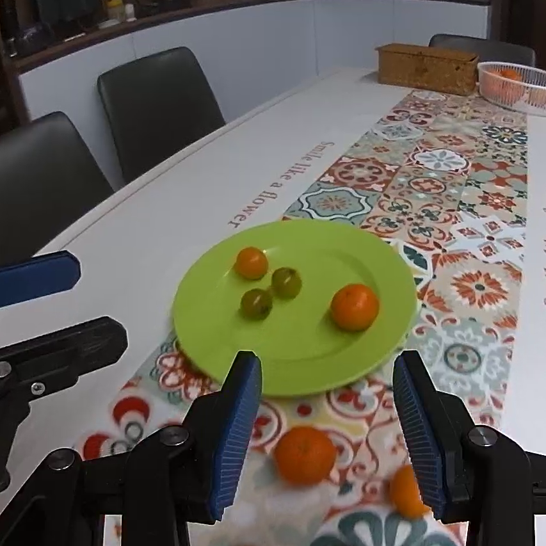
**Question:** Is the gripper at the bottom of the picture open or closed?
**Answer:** It is open

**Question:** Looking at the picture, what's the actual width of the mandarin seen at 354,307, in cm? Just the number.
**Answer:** 4.1

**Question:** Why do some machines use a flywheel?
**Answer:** A flywheel stores rotational energy and helps keep the machine's speed steady.

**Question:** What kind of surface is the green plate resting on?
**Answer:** A white table with a patterned runner

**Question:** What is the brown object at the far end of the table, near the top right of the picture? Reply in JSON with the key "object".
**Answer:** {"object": "woven wicker box"}

